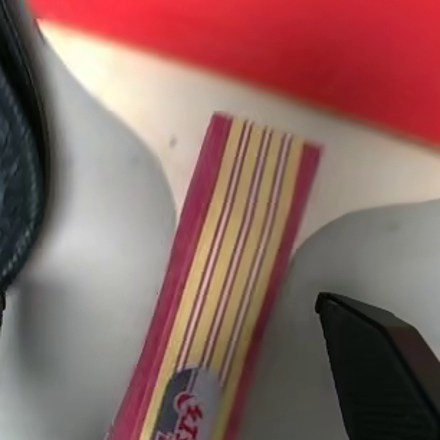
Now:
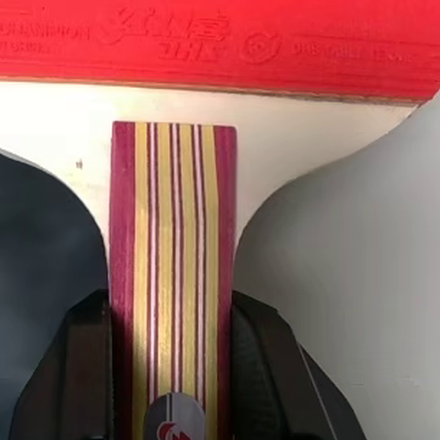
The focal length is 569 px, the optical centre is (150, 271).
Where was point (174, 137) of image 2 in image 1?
moved
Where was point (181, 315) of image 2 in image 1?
moved
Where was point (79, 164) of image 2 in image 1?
moved
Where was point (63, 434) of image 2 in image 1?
on the gripper
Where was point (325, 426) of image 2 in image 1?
on the gripper
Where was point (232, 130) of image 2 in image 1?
moved
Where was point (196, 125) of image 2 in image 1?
moved
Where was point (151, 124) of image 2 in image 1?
moved
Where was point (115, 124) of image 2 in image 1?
moved
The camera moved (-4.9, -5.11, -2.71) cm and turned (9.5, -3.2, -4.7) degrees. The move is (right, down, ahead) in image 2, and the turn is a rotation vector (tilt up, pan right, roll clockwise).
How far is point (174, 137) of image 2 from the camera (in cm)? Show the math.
In image 1: it moved, so can't triangulate
Estimated depth ≈ 12.0 cm
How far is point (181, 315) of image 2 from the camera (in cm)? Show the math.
In image 1: it moved, so can't triangulate
Estimated depth ≈ 11.8 cm
